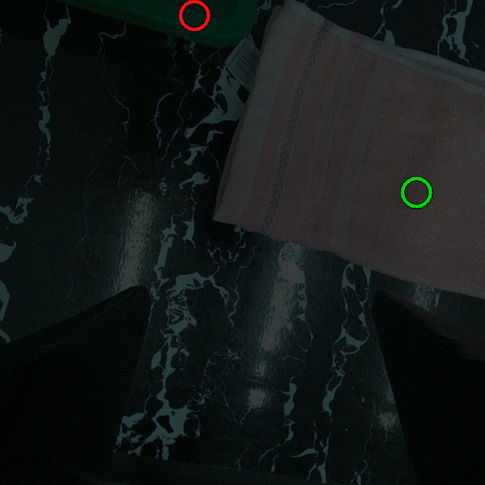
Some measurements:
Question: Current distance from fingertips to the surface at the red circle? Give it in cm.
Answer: About 17.2 cm straight-line.

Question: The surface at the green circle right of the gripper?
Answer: Yes

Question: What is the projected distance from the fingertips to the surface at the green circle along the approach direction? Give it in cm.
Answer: 15.0 cm.

